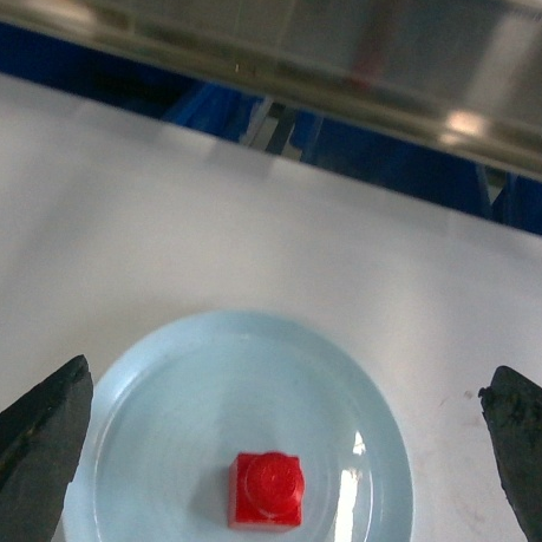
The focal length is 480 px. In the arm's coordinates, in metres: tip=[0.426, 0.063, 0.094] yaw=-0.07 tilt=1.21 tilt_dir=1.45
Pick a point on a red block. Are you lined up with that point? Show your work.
Red block: pixel (267, 488)
Going straight down, the gripper lands at: (217, 530)
Gap right in the image ≈ 0.016 m
Gap up in the image ≈ 0.008 m
Image right, in the arm's axes = (cos(yaw), sin(yaw)) = (cos(-0.07), sin(-0.07)) = (0.998, -0.070)
Image up, in the arm's axes = (-sin(yaw), cos(yaw)) = (0.070, 0.998)
Move = gap right × image right + gap up × image up = 0.016 × (0.998, -0.070) + 0.008 × (0.070, 0.998) = (0.017, 0.007) m
New position = tip + move = (0.426, 0.063) + (0.017, 0.007) = (0.443, 0.070) m
Length of the move = √(0.017² + 0.007²) = 0.018 m
Lined up (within 0.02 m)? 0.018 < 0.02, so yes
